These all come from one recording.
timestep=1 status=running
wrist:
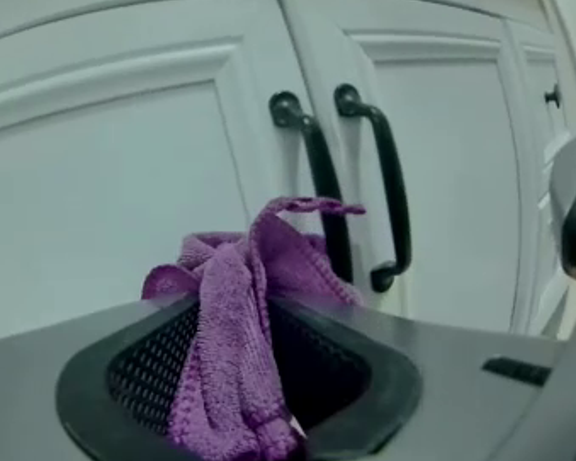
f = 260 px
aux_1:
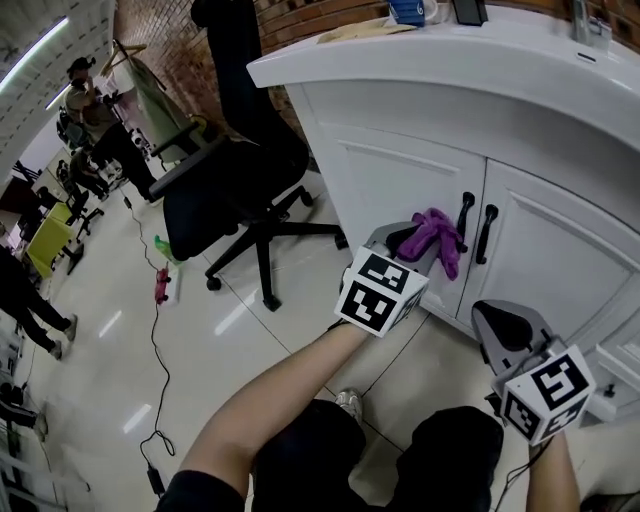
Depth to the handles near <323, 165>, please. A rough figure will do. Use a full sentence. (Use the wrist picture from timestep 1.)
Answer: The distance between the lens and the handles near <323, 165> is 0.13 meters.
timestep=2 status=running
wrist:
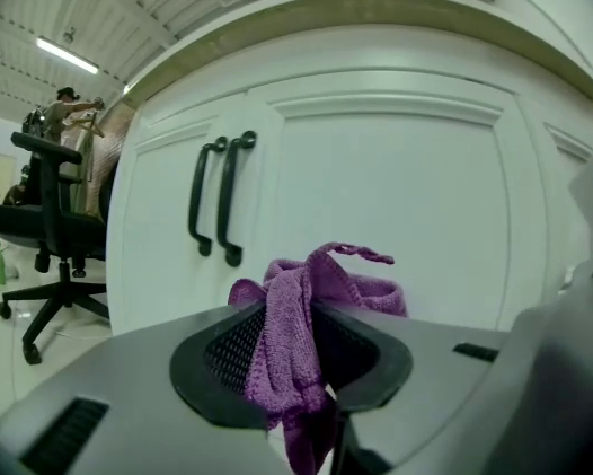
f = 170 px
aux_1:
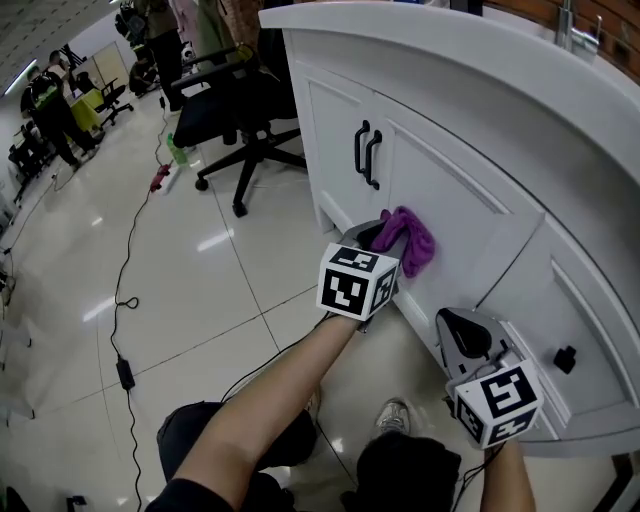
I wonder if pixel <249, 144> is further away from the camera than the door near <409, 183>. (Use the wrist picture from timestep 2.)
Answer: Yes
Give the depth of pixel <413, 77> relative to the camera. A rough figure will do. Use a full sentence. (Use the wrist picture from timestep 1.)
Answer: By my estimate, pixel <413, 77> is 0.16 meters from the camera.
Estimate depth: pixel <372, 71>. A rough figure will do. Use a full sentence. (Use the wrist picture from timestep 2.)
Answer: Pixel <372, 71> sits 0.11 meters from the camera.
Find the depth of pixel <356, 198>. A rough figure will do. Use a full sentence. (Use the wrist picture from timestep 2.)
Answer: The range from the camera to pixel <356, 198> is 0.12 meters.
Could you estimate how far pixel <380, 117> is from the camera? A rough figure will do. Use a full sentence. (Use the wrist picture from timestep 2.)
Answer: From the lens, pixel <380, 117> is about 0.11 meters away.
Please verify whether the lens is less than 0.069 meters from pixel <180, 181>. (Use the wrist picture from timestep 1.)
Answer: No
